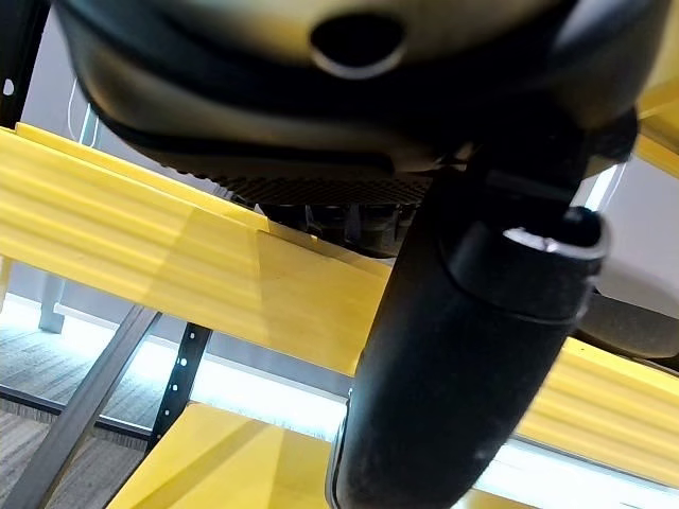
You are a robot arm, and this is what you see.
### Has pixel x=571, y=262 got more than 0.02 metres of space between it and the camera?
yes

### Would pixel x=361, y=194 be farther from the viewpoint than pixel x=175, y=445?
no

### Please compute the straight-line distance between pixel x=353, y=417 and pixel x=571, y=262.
About 0.06 metres, straight-line.

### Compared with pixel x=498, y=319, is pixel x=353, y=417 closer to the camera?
no

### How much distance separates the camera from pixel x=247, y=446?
Close to 0.47 metres.

